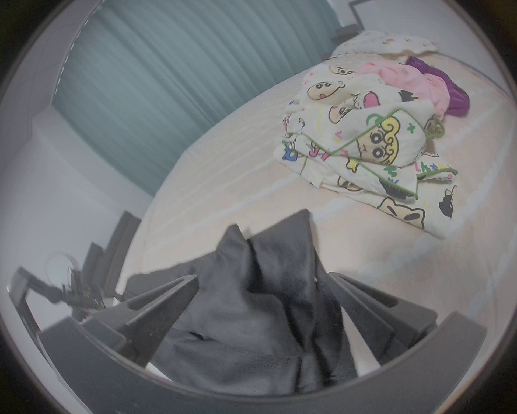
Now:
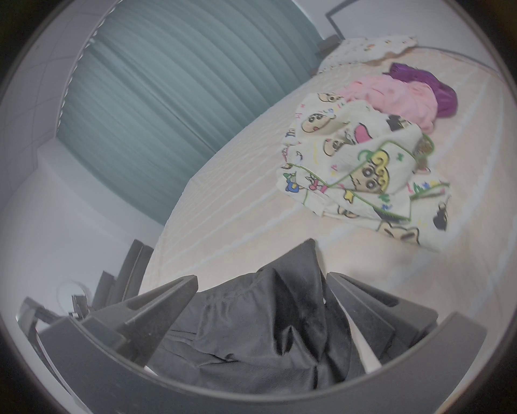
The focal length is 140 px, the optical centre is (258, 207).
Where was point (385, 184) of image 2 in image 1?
[393, 154]
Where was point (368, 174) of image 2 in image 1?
[377, 140]
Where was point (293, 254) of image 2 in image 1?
[284, 224]
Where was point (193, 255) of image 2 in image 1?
[179, 224]
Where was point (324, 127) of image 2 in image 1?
[331, 95]
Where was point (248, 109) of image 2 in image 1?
[254, 85]
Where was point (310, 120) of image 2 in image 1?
[317, 86]
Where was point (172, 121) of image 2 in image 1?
[172, 91]
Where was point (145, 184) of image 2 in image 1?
[139, 155]
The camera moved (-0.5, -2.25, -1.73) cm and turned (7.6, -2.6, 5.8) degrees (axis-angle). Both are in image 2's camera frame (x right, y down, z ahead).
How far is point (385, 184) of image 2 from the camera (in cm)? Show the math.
In image 1: (393, 154)
Lens distortion: too large to triangulate
Estimated depth ≈ 10.0 cm
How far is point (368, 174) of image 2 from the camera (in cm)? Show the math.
In image 1: (377, 140)
Lens distortion: too large to triangulate
Estimated depth ≈ 10.7 cm
